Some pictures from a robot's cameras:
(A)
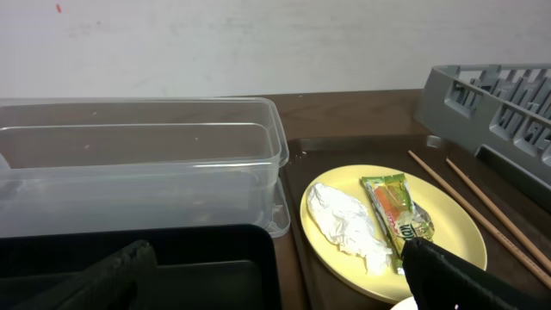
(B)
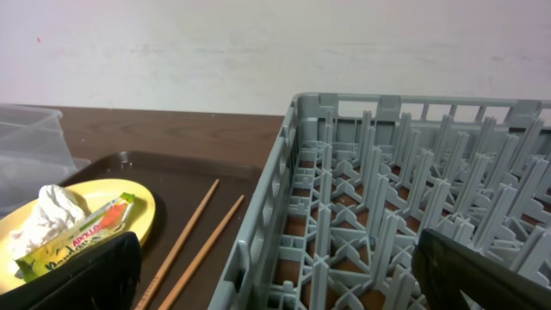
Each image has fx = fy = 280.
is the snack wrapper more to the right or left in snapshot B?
left
